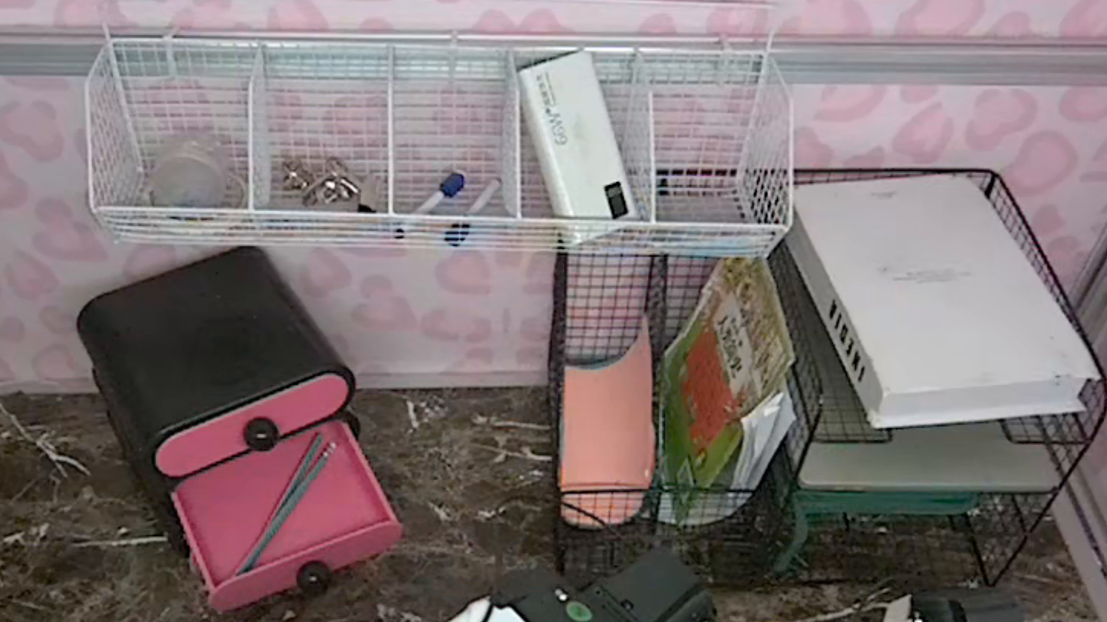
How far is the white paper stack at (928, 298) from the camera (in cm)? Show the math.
Endpoints: (804, 309), (1051, 287)
Real size ≈ 20.0 cm
Size in the image = sqrt((1051 - 804)^2 + (309 - 287)^2) = 248 px
Focal length ≈ 1140 px
Depth = focal length * real size / size in the image = 1140 * 20.0 / 248 = 91.9 cm
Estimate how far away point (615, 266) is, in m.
1.16
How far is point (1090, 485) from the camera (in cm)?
119.9
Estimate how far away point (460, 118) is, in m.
0.99
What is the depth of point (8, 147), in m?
1.06
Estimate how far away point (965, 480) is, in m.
0.93
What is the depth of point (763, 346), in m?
0.98
